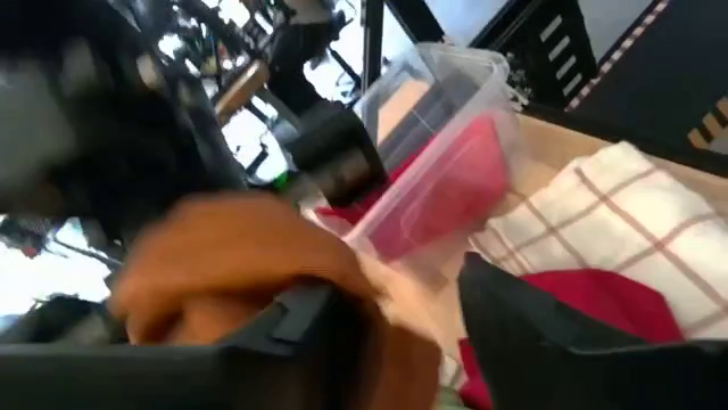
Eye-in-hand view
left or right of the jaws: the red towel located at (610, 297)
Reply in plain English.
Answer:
Aligning the TCP with the red towel located at (610, 297) requires a shift to the right.
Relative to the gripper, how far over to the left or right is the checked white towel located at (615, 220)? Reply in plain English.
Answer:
The lateral move that lines the hand up with the checked white towel located at (615, 220) is 22 cm right.
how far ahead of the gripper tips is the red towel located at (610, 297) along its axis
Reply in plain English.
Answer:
Projected onto the approach axis, the distance from the fingertips to the red towel located at (610, 297) comes to 15 cm.
